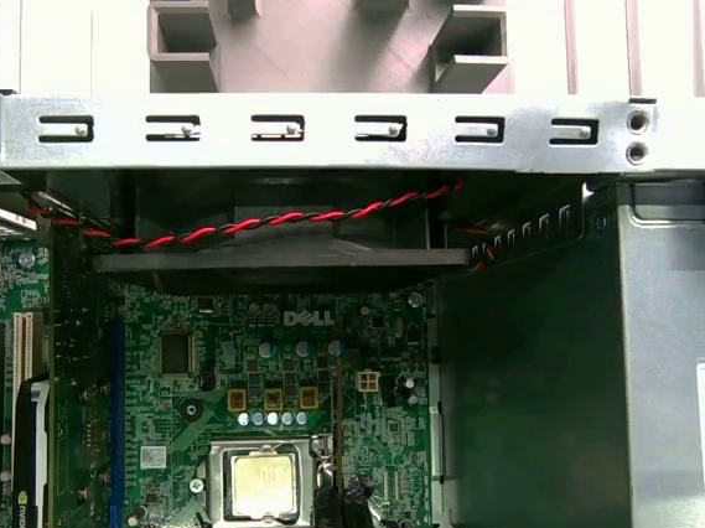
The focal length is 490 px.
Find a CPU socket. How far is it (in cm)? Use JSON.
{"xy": [257, 477], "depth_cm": 24.7}
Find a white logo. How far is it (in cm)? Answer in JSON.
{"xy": [306, 319], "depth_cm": 25.8}
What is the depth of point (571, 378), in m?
0.144
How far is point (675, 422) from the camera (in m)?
0.120
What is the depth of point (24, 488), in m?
0.179
